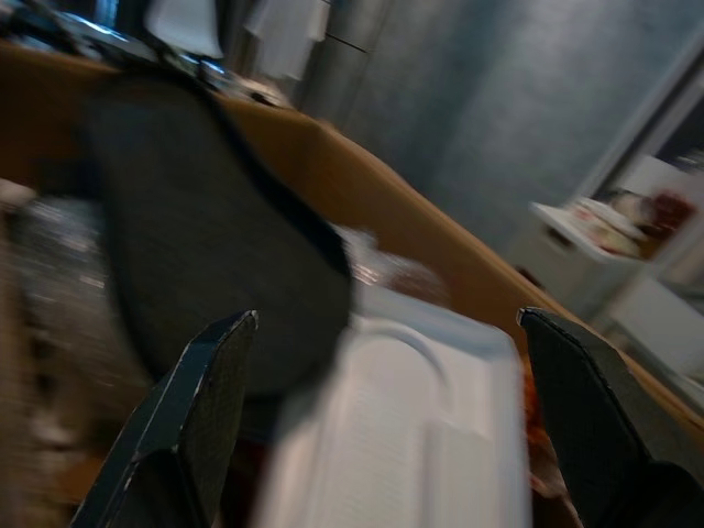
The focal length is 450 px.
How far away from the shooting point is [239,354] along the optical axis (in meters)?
0.084

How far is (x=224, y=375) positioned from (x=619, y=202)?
134.6cm

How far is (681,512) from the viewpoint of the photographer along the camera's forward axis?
66mm

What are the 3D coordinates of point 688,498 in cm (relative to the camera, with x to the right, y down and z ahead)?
(4.9, 3.5, 6.5)

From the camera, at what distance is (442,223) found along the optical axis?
0.437 metres

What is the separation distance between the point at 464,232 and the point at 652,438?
364 millimetres

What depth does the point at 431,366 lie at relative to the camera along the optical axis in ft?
0.779

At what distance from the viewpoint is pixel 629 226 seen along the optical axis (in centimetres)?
115.6

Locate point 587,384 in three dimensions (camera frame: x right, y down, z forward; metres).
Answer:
(0.042, 0.023, 0.080)

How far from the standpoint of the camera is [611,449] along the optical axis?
2.84 inches

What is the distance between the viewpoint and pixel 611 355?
3.28 inches

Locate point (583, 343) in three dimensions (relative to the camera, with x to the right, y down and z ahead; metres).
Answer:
(0.045, 0.017, 0.086)

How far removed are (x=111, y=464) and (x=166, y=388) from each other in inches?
0.61

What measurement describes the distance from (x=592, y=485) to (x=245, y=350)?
6.7 cm

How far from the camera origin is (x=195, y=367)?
81 mm

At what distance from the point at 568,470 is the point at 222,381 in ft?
0.225

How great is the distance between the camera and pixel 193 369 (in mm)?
81

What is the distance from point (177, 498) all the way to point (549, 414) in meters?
0.073
